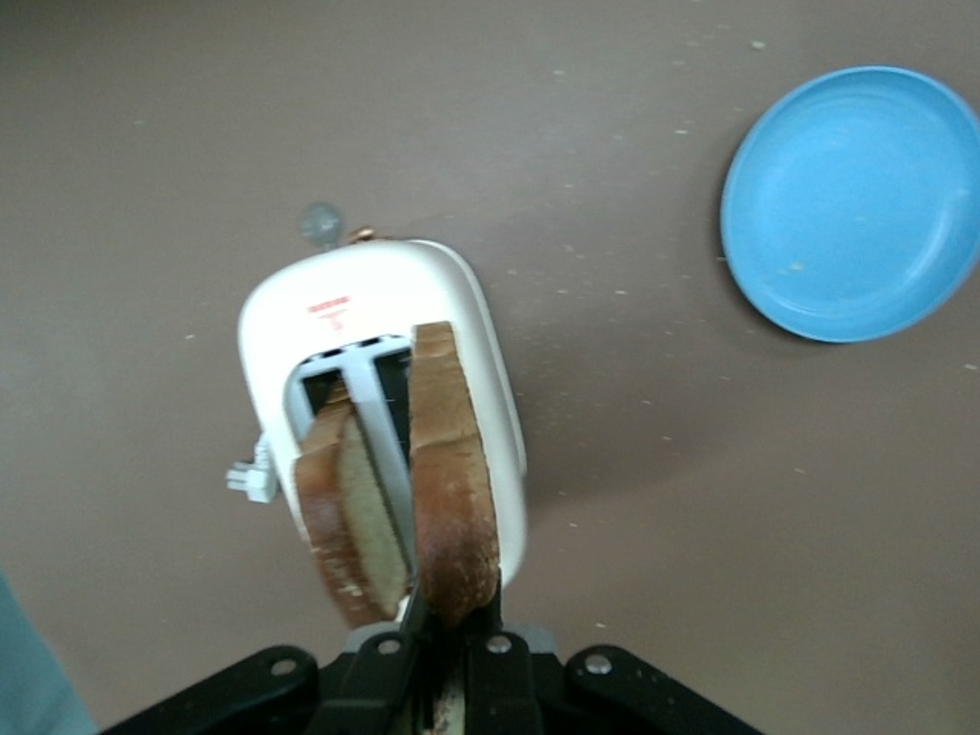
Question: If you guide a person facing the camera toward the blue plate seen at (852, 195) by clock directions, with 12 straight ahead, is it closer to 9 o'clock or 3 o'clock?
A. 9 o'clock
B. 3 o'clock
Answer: A

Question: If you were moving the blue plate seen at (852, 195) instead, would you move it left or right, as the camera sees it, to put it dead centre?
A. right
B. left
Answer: B

